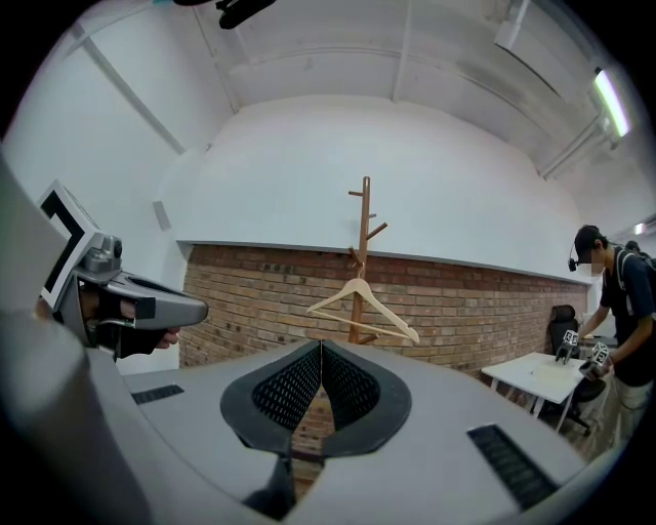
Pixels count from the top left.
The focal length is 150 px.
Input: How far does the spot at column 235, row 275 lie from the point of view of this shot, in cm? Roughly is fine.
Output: Maybe 92 centimetres.
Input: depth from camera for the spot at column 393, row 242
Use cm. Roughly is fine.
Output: Approximately 75 centimetres.
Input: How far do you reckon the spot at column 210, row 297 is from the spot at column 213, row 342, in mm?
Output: roughly 302 millimetres
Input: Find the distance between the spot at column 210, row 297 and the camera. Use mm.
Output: The depth is 891 millimetres.
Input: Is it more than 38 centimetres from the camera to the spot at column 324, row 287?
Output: Yep
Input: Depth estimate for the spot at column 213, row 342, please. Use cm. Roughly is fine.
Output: Roughly 81 centimetres from the viewpoint.
